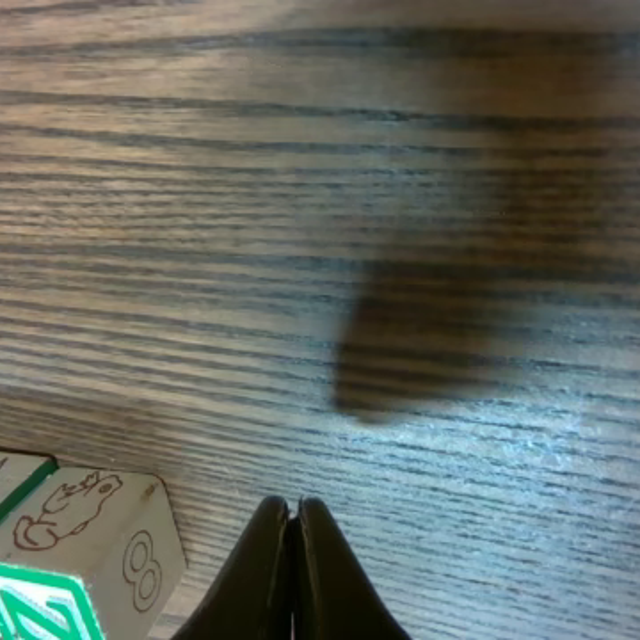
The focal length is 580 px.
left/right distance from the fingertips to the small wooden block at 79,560 From here, 0.041 meters to the left.
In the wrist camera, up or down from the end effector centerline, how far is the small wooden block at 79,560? That's 0.019 meters down, gripper frame.
